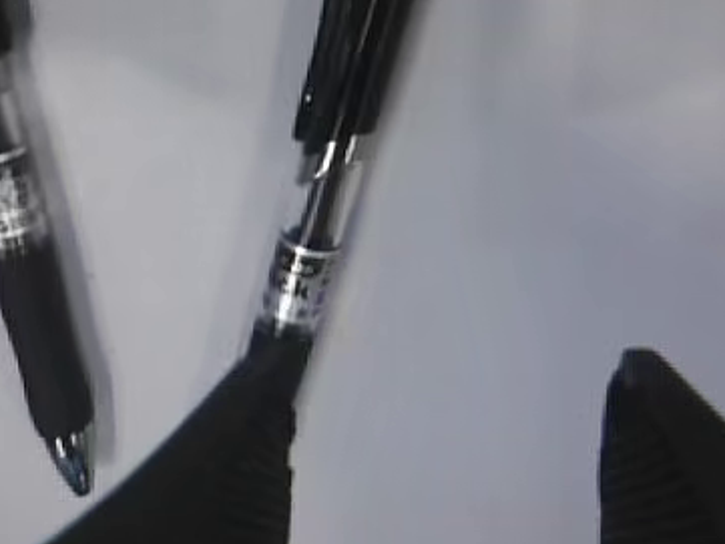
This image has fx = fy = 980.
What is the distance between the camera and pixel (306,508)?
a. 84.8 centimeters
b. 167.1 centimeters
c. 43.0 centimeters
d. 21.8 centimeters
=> d
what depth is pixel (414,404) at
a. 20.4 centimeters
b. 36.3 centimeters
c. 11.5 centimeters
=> a
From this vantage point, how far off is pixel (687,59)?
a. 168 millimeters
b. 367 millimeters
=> a
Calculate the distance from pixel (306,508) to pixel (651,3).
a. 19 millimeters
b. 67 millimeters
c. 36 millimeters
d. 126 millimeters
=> d
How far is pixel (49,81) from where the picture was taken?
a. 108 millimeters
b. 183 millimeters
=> b
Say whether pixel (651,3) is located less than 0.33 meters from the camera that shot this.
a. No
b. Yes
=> b
